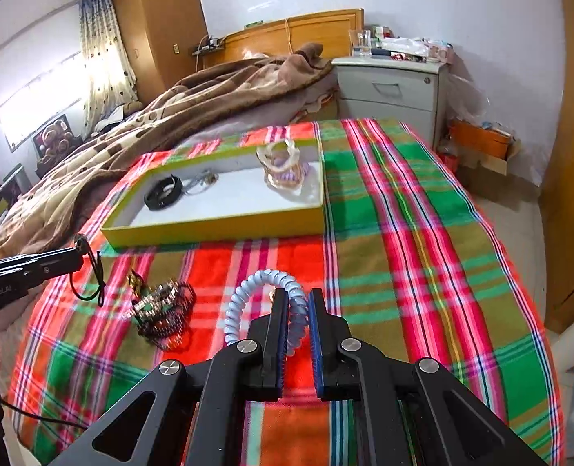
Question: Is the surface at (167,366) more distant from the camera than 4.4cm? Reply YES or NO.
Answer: YES

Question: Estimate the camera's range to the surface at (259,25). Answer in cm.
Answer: 122.9cm

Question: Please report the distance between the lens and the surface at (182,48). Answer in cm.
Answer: 153.4cm

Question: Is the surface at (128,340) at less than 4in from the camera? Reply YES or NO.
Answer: NO

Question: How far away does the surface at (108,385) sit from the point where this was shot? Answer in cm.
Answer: 14.2cm

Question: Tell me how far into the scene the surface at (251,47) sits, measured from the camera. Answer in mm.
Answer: 1379mm

